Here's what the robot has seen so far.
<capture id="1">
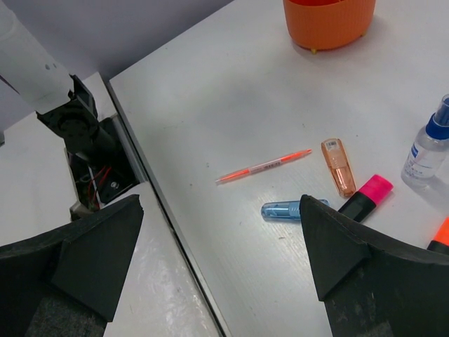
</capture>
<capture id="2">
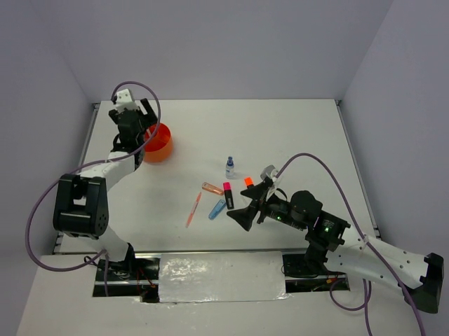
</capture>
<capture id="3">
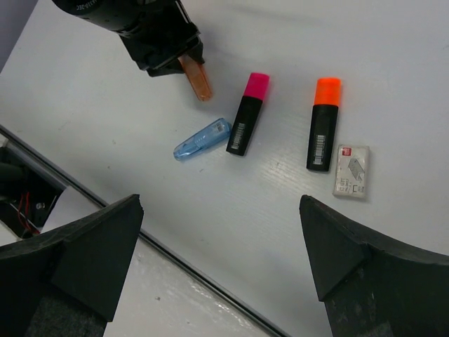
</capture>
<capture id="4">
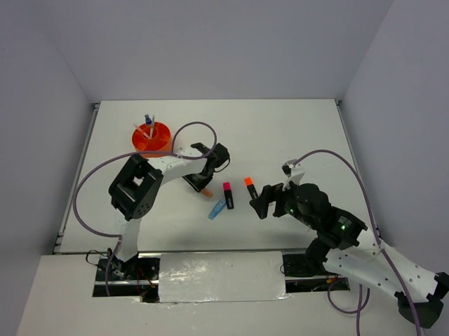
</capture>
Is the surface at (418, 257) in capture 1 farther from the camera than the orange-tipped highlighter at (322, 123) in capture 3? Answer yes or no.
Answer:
No.
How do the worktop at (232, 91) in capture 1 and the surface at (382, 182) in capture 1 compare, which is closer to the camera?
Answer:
The surface at (382, 182) in capture 1.
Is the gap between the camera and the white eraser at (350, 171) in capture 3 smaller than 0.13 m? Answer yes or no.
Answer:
No.
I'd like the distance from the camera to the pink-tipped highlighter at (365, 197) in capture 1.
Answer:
0.32 m.
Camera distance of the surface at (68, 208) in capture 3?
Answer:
0.42 m.
